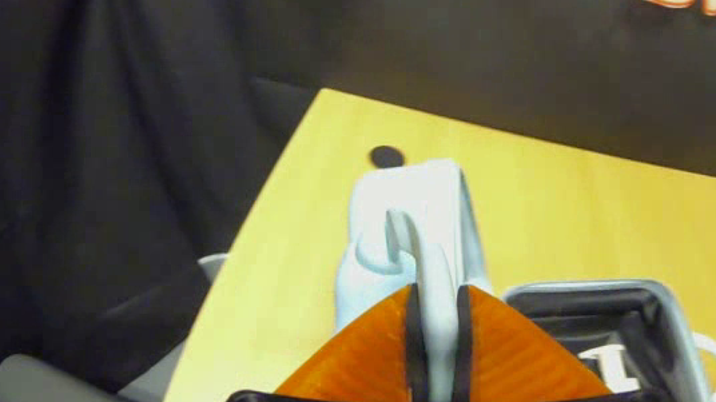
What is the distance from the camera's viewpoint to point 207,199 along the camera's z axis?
93.4 cm

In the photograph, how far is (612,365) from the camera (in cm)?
38.4

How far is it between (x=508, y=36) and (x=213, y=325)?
0.570m

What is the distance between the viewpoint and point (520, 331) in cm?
11.1

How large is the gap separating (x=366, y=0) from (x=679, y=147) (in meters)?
0.637

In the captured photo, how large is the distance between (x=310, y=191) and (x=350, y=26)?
0.936 ft

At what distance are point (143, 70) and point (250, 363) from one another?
0.561 metres

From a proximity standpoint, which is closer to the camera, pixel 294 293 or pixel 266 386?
pixel 266 386

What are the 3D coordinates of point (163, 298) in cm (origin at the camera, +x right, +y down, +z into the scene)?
(-47.6, 28.8, 94.8)

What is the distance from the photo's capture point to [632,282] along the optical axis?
1.267 feet

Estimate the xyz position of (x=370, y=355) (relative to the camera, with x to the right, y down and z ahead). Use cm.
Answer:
(0.1, 4.7, 10.7)

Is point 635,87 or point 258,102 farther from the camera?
point 258,102

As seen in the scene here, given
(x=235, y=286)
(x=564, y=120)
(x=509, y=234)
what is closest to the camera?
(x=235, y=286)

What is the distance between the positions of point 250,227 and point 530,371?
44.4cm

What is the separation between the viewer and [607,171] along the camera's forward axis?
635 mm

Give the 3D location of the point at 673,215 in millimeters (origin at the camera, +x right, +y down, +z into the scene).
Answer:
(513, 57, 572)

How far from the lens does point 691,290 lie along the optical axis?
0.469m

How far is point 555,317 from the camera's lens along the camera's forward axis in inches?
16.30

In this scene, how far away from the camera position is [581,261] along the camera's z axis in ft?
1.664

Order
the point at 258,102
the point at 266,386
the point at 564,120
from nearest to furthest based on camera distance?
the point at 266,386
the point at 564,120
the point at 258,102

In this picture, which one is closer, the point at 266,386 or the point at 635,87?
the point at 266,386

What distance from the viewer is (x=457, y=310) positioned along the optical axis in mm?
128

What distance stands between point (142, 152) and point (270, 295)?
473 millimetres
